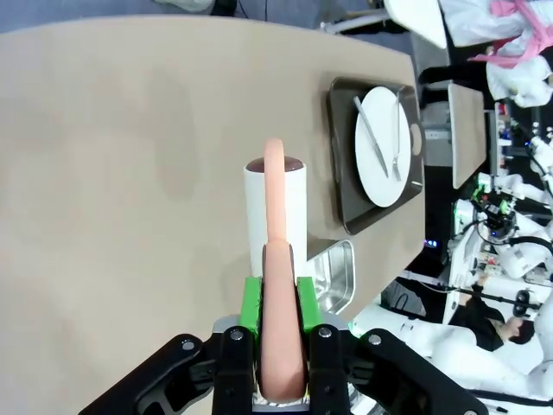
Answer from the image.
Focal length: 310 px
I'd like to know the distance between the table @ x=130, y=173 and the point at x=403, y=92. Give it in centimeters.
64.8 cm
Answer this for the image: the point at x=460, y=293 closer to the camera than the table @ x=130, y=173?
No
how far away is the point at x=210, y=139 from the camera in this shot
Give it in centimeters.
37.1 cm
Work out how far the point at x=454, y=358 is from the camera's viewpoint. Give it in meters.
0.674 m
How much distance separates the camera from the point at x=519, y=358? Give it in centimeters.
231.6 cm
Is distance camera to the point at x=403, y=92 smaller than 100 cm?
Yes
